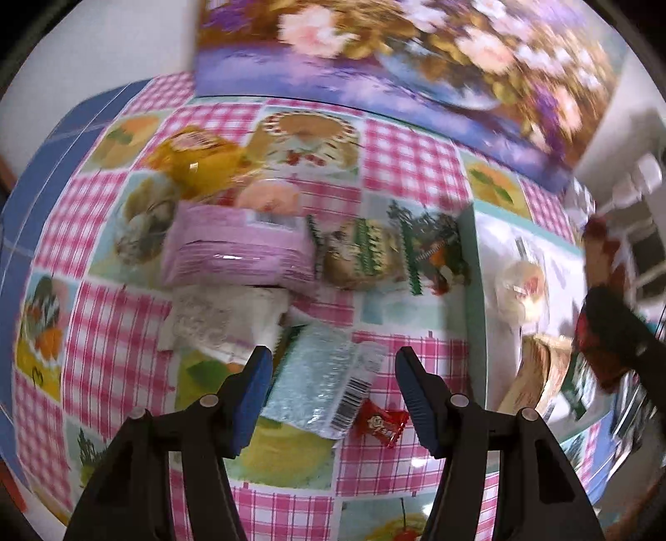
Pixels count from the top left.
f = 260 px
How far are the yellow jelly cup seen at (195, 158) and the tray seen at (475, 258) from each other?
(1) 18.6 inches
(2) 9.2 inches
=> 2
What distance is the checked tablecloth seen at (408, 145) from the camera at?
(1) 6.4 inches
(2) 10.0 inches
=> 2
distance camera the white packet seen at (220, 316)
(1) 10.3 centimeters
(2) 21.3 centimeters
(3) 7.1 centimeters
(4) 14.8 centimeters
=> 4
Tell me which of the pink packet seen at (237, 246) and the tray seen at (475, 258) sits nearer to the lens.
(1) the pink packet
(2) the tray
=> 1
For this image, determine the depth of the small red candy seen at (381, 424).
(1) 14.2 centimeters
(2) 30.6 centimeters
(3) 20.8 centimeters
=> 1
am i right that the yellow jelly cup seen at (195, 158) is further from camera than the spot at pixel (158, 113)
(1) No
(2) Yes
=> 1
